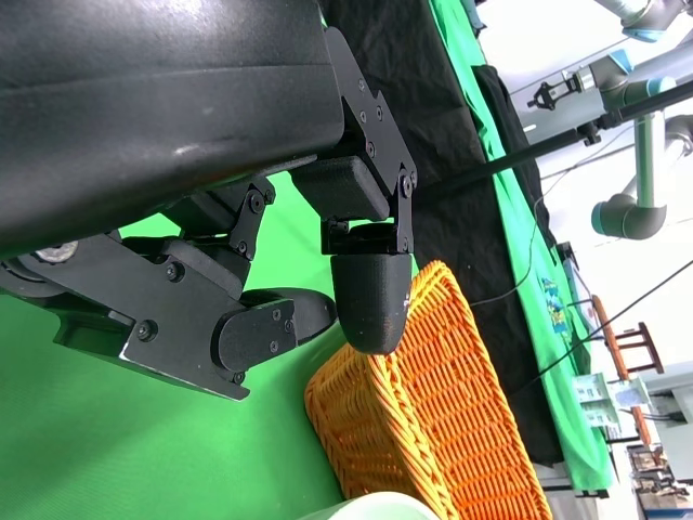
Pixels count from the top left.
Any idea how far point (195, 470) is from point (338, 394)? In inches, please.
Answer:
3.6 in
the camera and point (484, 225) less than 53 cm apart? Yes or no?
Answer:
no
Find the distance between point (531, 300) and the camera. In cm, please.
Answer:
81.5 cm
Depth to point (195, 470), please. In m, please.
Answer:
0.209 m
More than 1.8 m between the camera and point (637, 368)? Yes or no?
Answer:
no
